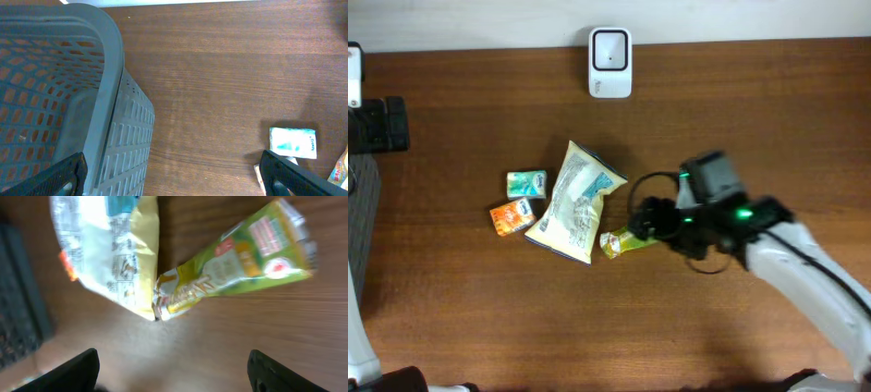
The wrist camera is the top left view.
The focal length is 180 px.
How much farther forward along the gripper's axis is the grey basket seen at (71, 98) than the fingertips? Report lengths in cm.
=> 32.3 cm
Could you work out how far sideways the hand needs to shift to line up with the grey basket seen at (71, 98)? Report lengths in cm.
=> left 25.8 cm
